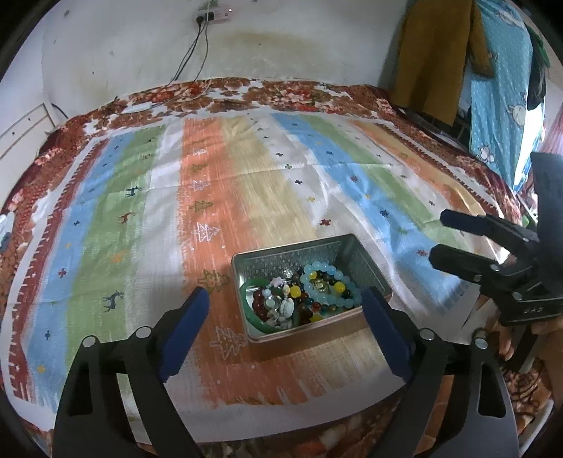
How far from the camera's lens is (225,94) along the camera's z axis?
2.621 feet

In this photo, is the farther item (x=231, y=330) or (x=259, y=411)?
(x=231, y=330)

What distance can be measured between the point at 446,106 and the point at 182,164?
3.962ft

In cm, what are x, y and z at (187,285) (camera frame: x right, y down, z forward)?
(-12.0, 6.4, 23.9)

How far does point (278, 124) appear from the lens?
25.54 inches

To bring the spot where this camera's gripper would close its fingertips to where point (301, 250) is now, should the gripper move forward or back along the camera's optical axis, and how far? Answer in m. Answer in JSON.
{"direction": "forward", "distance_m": 0.104}

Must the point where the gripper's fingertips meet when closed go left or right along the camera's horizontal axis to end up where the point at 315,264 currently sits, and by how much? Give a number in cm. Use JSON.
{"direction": "right", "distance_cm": 3.6}

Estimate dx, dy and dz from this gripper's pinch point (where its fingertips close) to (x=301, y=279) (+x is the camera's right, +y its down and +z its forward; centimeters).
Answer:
(1.9, 2.0, 12.1)

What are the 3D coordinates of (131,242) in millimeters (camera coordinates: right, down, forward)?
(-233, 14, 268)

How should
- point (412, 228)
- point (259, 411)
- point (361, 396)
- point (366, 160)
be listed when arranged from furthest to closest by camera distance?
1. point (366, 160)
2. point (412, 228)
3. point (361, 396)
4. point (259, 411)

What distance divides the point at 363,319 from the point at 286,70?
121.3 centimetres

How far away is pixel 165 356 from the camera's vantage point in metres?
0.062

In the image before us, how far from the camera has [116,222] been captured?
28.9 cm

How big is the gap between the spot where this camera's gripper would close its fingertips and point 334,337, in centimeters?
12.3

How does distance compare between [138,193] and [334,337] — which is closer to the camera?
[334,337]

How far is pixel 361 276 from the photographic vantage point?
0.766ft

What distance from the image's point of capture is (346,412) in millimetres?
149

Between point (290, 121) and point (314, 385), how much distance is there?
75.3 centimetres

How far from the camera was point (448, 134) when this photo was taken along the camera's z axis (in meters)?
0.896

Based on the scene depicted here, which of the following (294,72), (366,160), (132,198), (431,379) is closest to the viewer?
(431,379)

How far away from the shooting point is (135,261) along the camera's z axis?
24.6 cm

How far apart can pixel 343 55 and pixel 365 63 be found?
176 mm

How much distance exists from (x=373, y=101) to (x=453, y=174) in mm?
665

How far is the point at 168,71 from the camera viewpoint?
715 millimetres

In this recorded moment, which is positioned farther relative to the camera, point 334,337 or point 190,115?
point 190,115

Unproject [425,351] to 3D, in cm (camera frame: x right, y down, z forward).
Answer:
(5.4, 4.6, 6.1)

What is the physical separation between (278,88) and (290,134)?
52.1 cm
